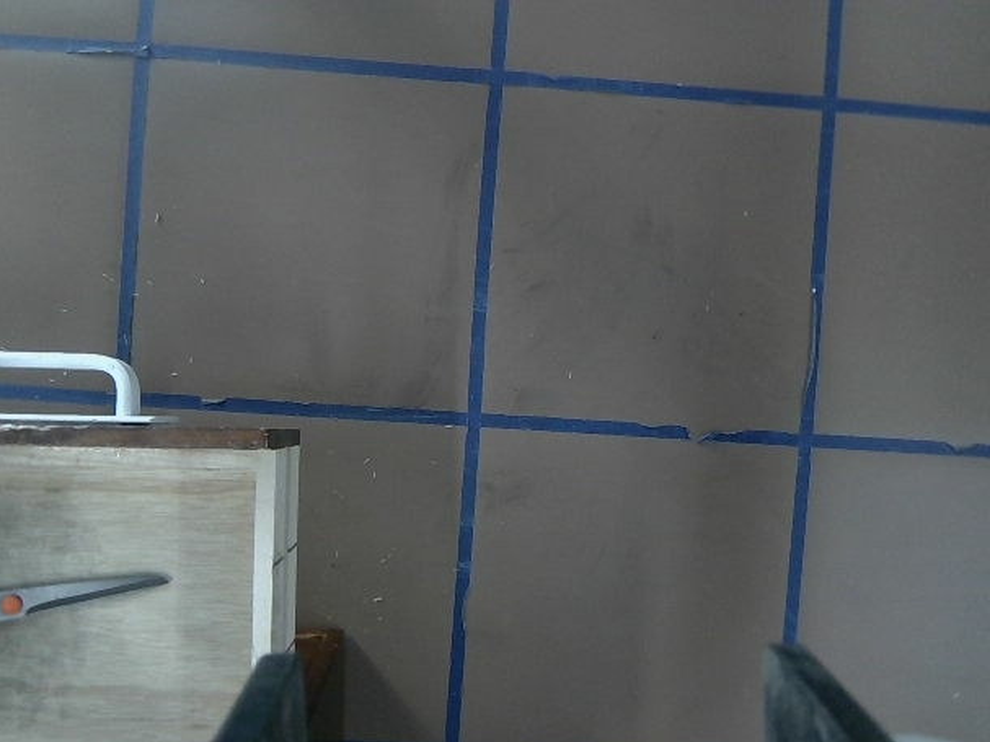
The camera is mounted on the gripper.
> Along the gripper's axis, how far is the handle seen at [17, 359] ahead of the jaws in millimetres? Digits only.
221
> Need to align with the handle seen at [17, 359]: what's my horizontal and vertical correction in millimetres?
241 left and 52 up
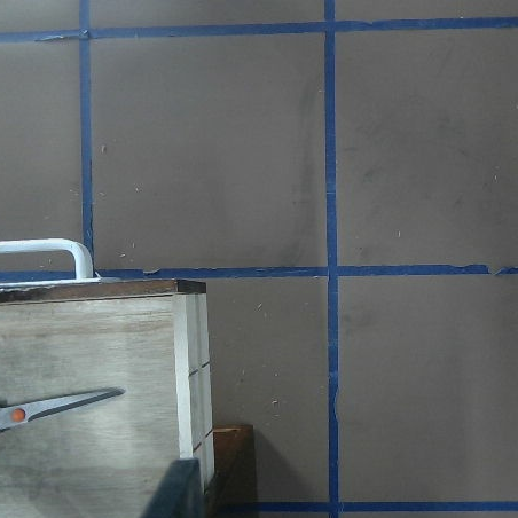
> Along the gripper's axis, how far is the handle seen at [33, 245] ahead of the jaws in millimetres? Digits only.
232
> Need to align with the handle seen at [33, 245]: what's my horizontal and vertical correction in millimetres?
223 left and 56 up
